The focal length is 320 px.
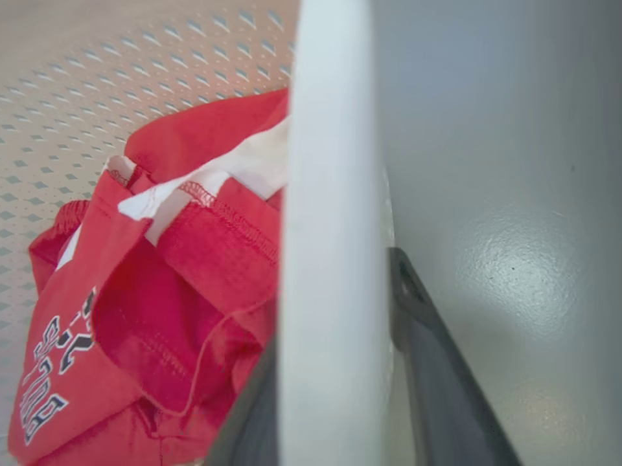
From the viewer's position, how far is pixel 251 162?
0.14m

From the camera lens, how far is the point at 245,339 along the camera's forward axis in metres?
0.11

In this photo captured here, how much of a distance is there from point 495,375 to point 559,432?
3.7 cm

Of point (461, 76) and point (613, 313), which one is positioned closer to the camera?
point (613, 313)

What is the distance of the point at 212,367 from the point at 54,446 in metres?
0.08

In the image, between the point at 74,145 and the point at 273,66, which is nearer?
the point at 273,66

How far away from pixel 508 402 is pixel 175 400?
151mm

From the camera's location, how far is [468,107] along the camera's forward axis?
170 millimetres

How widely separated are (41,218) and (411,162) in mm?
257

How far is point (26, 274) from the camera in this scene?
0.779ft

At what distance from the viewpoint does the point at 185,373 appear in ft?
0.39

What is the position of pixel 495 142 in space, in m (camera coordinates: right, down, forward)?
(0.102, -0.050, 0.163)

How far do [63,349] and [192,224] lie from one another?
3.47 inches

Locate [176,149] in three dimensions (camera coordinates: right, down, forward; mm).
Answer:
(-70, -44, 175)

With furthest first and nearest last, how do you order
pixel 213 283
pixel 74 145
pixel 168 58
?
1. pixel 74 145
2. pixel 168 58
3. pixel 213 283

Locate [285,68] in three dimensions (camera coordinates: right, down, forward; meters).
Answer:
(-0.011, -0.077, 0.150)

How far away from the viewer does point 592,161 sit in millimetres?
143

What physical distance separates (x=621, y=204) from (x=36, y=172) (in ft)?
1.15

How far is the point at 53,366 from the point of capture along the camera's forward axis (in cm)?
15.0

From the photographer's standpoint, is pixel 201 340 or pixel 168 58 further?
pixel 168 58

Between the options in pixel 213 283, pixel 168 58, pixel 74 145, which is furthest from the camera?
pixel 74 145

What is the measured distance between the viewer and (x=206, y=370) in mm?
112

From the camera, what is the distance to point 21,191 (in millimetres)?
229
